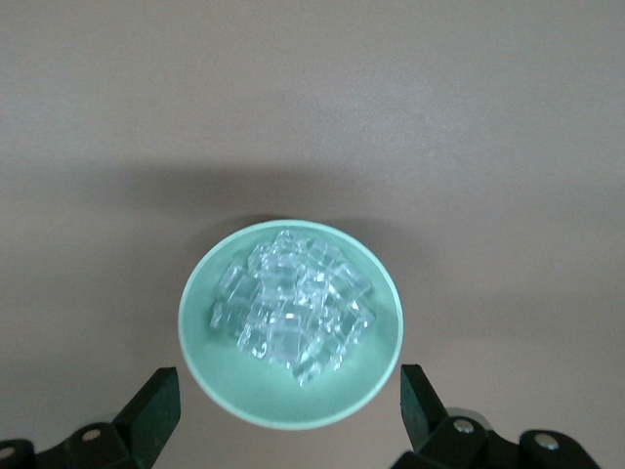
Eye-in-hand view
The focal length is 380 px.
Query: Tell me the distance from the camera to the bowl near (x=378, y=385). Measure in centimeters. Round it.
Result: ~23 cm.
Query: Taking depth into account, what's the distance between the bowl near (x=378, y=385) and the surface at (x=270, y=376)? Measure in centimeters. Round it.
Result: ~8 cm.
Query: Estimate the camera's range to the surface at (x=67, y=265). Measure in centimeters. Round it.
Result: ~27 cm.
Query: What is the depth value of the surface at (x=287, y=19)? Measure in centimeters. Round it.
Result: ~24 cm.
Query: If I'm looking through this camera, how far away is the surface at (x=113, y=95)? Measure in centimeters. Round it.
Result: ~25 cm.
